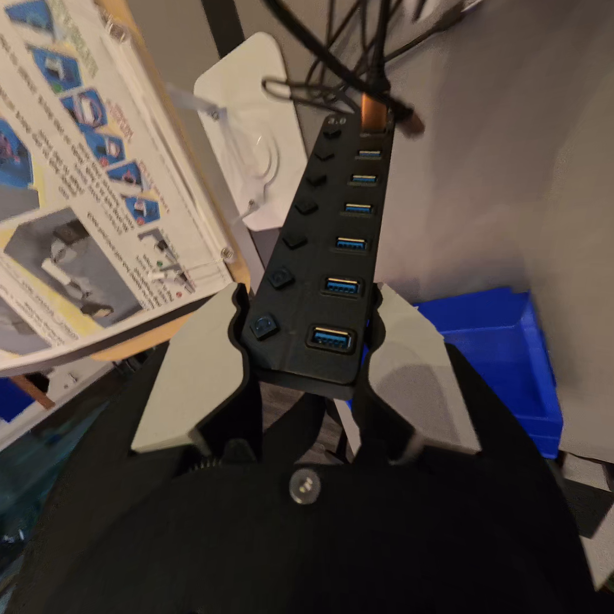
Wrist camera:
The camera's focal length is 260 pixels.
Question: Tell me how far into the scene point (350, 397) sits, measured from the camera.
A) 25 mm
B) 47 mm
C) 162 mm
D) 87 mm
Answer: D) 87 mm

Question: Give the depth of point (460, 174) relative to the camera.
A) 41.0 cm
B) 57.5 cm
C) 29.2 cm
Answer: C) 29.2 cm

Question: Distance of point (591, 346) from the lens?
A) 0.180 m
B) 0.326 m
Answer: B) 0.326 m

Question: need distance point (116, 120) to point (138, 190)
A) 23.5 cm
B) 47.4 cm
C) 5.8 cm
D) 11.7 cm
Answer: C) 5.8 cm

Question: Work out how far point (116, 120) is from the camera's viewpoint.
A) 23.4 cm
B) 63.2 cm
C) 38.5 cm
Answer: A) 23.4 cm

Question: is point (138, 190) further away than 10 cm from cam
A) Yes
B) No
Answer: A) Yes

